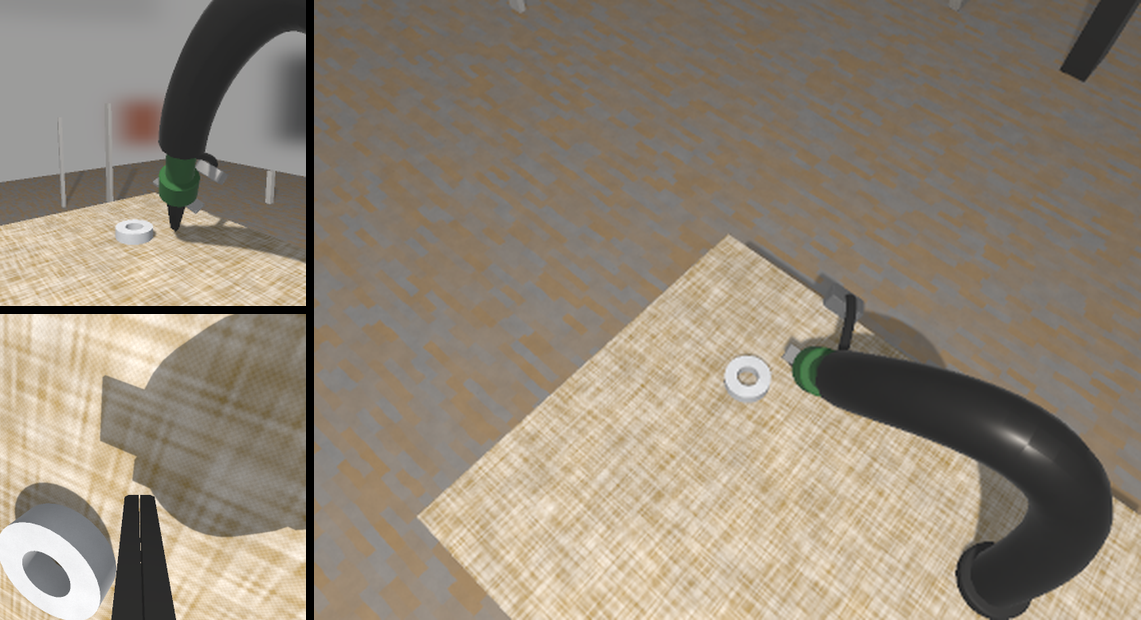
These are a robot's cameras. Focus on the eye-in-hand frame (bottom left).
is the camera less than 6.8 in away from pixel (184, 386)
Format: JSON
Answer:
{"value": true}
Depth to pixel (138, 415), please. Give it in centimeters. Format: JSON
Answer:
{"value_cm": 10.5}
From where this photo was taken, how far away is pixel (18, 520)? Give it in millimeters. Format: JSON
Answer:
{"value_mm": 129}
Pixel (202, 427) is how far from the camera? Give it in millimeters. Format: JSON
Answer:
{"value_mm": 99}
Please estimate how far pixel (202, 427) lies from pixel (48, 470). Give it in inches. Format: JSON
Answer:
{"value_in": 3.3}
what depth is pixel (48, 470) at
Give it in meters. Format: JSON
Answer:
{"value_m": 0.132}
